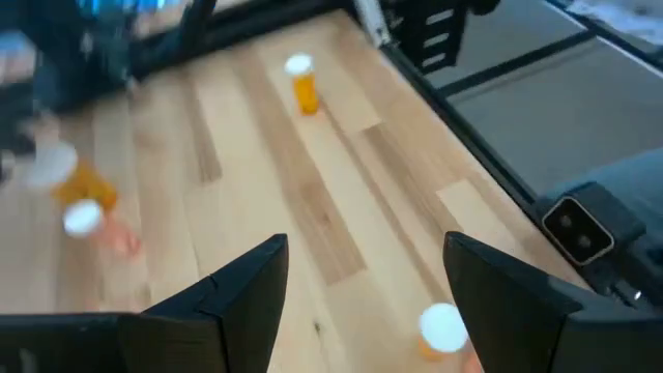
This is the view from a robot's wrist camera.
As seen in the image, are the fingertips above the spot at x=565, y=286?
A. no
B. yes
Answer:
B.
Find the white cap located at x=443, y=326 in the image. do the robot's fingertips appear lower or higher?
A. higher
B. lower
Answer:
A.
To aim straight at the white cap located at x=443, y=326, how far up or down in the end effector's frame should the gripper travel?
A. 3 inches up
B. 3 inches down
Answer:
B.
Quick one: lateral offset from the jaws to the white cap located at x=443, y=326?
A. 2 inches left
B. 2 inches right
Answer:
B.
